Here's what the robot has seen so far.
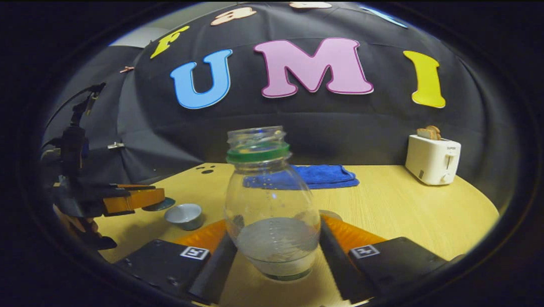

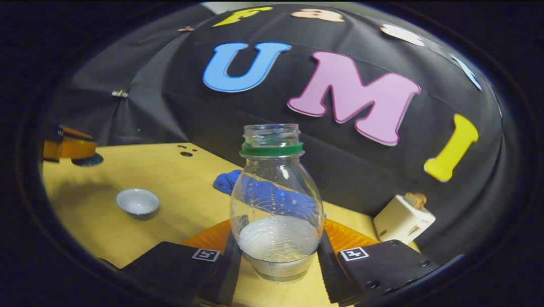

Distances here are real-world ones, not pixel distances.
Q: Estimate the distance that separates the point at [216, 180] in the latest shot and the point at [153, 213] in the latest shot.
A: approximately 21.0cm
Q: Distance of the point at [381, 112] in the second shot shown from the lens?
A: approximately 41.6cm
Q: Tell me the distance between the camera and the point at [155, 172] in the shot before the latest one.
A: approximately 71.9cm
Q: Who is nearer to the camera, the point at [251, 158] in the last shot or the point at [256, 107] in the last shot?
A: the point at [251, 158] in the last shot
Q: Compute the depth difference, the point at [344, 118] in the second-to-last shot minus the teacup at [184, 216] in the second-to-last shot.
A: approximately 21.3cm
